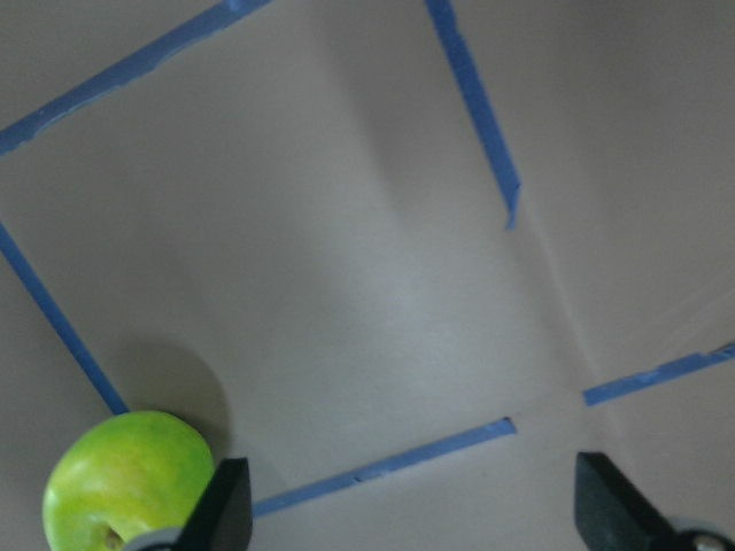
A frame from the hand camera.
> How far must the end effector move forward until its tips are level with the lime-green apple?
81mm.
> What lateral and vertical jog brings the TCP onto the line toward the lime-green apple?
121mm to the left; 45mm down.
